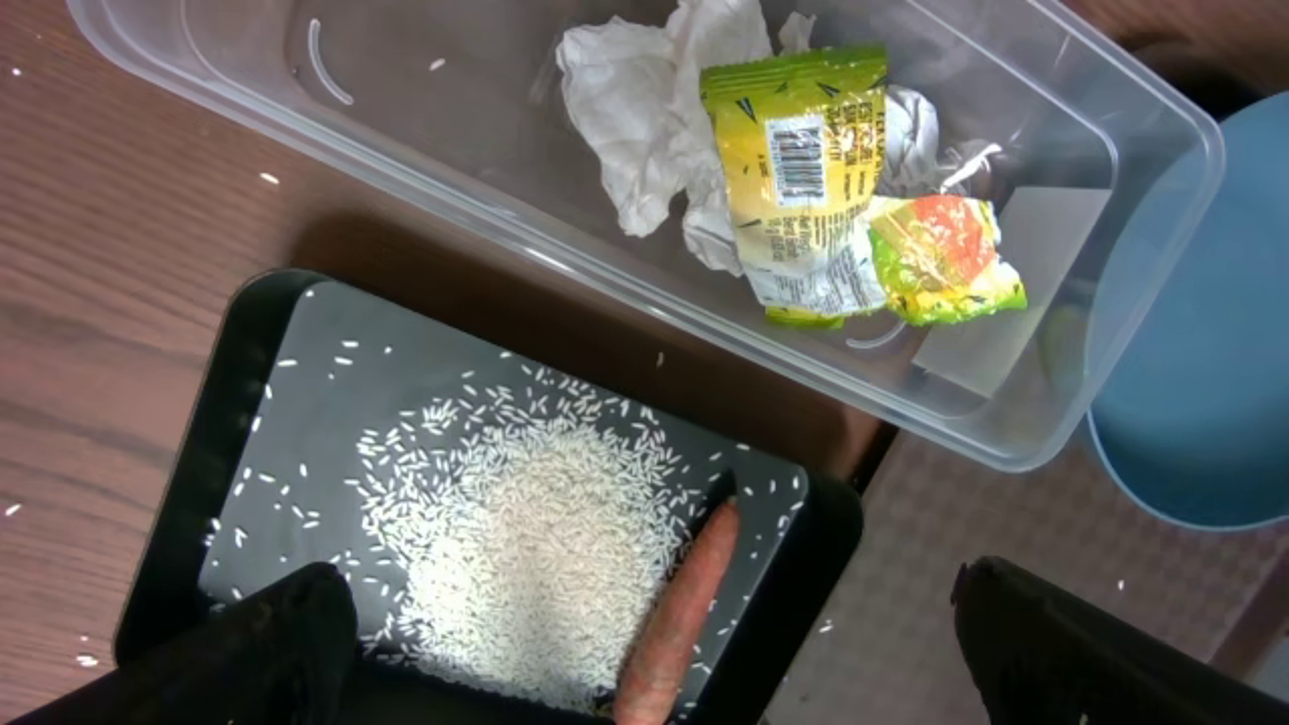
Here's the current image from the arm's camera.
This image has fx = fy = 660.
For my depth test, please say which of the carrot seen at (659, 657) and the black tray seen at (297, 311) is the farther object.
the carrot

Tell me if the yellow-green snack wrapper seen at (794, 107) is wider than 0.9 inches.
yes

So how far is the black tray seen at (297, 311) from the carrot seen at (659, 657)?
about 8.9 inches

